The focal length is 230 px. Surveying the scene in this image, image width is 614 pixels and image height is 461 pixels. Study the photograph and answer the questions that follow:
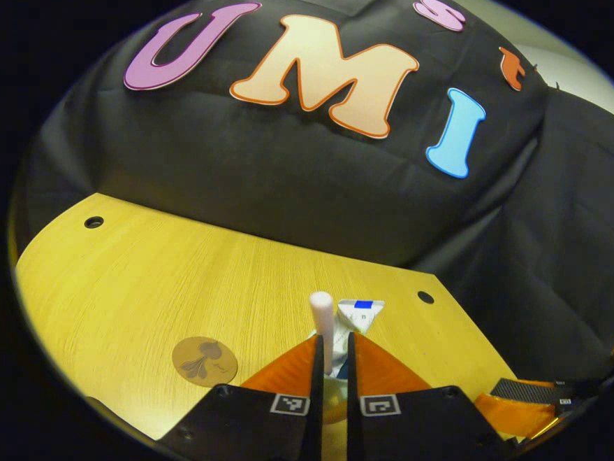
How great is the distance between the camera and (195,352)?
22.2 centimetres

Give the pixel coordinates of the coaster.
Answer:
[205, 361]

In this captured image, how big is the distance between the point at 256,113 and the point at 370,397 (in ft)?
1.572

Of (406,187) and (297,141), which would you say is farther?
(406,187)

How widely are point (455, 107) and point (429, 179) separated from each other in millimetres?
234

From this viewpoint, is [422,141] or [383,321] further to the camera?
[422,141]

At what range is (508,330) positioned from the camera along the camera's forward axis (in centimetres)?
40.7

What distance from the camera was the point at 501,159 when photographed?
440 mm

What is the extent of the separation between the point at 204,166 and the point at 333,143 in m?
0.279

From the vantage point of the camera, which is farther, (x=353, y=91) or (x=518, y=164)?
(x=518, y=164)

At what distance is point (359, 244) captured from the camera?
568 millimetres

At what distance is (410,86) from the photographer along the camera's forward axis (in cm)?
35.9

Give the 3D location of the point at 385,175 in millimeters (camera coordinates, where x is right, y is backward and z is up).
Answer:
(173, -471, 145)

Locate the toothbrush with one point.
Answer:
[322, 321]

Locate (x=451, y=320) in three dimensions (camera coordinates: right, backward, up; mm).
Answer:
(337, -409, -242)

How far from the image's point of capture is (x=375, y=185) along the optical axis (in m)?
0.484

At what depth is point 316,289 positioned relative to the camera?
43.2 cm

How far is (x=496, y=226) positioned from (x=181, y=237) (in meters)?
0.894

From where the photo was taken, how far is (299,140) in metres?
0.421
